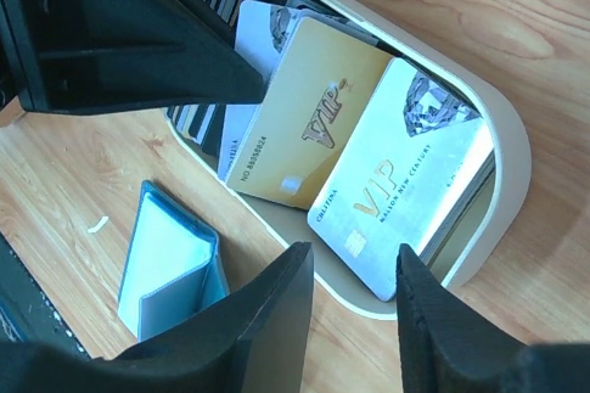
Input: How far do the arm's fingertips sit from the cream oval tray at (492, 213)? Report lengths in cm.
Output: about 5 centimetres
